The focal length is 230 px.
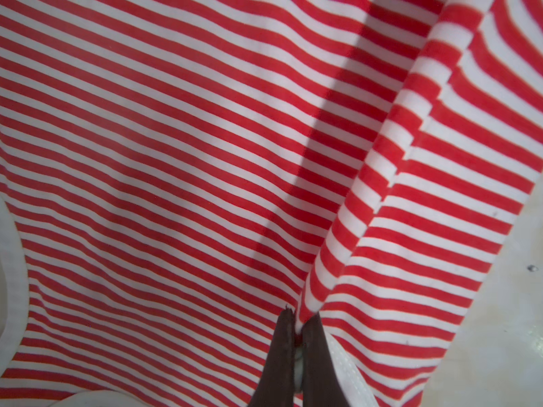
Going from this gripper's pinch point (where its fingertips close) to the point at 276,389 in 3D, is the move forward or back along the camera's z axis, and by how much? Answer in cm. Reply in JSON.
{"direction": "back", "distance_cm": 3.6}

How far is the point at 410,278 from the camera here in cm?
10.8

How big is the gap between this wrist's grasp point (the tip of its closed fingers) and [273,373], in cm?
3.3

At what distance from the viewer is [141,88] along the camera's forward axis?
0.398ft

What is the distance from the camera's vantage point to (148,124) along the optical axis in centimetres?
12.5

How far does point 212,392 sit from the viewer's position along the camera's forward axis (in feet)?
0.51

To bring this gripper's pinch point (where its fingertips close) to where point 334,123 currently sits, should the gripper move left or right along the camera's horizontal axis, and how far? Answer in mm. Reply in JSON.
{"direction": "right", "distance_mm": 21}

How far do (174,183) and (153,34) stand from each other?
0.224 feet

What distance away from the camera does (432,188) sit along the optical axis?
9.4 cm

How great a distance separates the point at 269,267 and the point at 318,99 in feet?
0.28

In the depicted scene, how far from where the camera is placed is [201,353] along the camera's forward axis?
0.494 ft

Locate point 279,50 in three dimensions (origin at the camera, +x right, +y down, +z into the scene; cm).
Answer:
(0.4, -6.5, 10.1)

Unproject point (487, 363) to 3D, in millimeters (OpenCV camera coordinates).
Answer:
(120, 83, 117)

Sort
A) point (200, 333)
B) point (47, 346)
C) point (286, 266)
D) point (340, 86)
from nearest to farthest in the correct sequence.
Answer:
point (340, 86) < point (286, 266) < point (200, 333) < point (47, 346)

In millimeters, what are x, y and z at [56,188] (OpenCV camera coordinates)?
(-122, -8, 143)

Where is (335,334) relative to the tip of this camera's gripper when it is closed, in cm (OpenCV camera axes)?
(2.8, 2.1, 3.3)

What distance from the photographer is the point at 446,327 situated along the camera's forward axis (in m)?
0.11

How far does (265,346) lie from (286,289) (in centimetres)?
3.9

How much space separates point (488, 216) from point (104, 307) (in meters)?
0.22

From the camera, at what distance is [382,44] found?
9.0cm

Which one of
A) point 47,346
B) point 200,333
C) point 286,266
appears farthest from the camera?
point 47,346

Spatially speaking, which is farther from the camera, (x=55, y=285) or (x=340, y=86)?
(x=55, y=285)

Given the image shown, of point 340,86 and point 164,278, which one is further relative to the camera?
point 164,278

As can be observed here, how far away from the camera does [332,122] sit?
10.3 cm

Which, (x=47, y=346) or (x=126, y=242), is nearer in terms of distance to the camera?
(x=126, y=242)

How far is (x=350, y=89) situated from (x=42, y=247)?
193mm

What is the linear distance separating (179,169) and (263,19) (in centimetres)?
7.9
